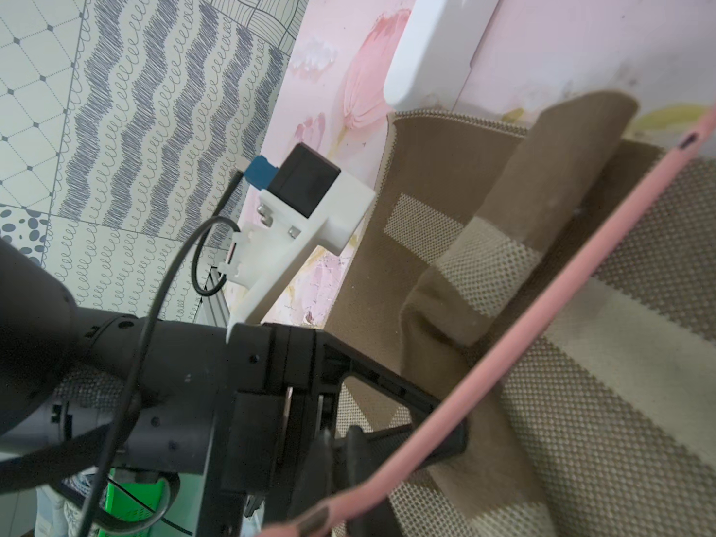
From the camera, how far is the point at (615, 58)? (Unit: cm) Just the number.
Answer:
17.2
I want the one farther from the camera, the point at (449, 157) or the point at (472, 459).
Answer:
point at (449, 157)
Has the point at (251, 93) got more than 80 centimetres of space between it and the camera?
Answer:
no
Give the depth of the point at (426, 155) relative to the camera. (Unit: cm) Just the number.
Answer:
24.0
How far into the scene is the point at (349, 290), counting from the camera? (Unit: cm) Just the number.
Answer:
28.7
